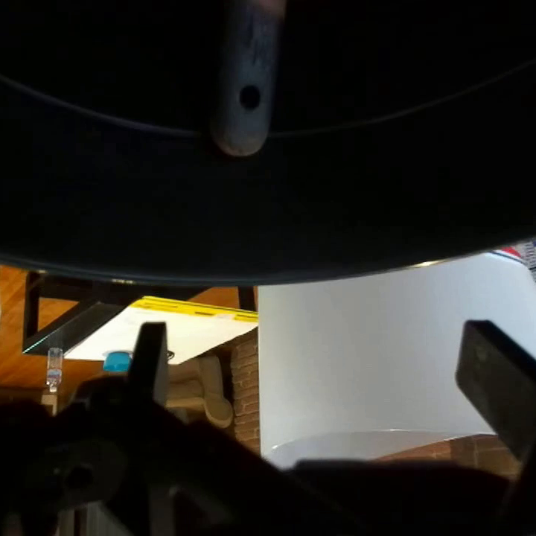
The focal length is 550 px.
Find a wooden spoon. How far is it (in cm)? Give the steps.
Pixel: (245, 123)
Endpoints: (220, 73), (274, 80)
Apparent span = sqrt((274 - 220)**2 + (80 - 73)**2) = 54 px
Actual span ~ 2.1 cm
Distance = focal length * actual span / apparent span = 550 * 2.1 / 54 = 21.4 cm
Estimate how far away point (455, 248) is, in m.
0.185
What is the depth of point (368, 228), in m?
0.199
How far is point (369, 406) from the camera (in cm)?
30.8
